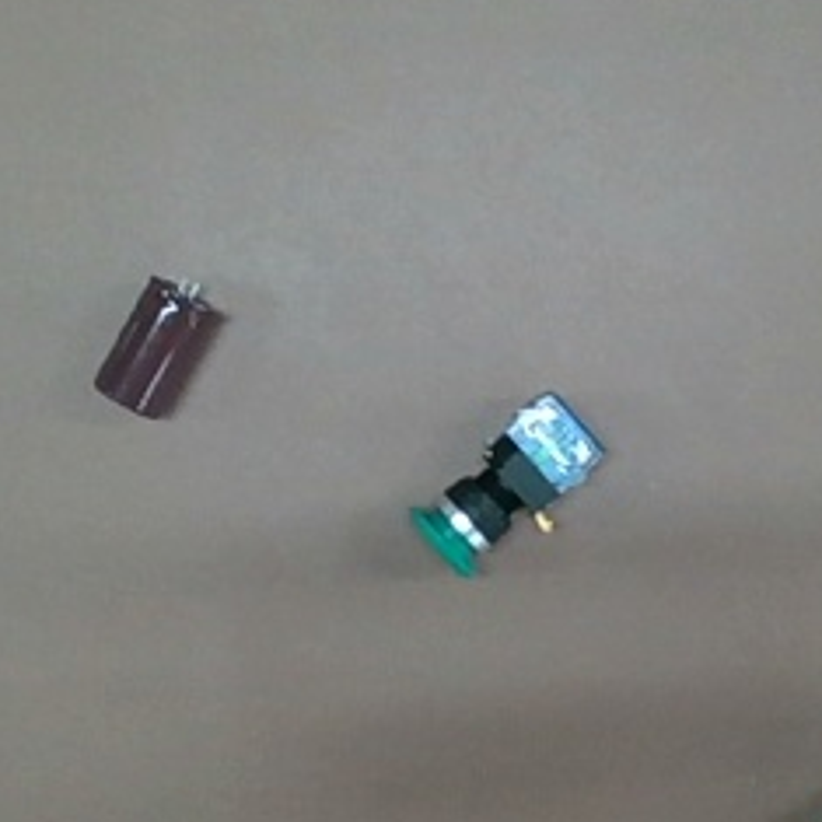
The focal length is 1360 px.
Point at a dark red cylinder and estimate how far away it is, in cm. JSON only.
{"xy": [169, 334], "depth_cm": 53.6}
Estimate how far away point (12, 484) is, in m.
0.57
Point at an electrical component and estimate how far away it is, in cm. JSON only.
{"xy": [550, 449], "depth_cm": 53.8}
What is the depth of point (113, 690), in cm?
58.3
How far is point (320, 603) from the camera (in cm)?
57.6
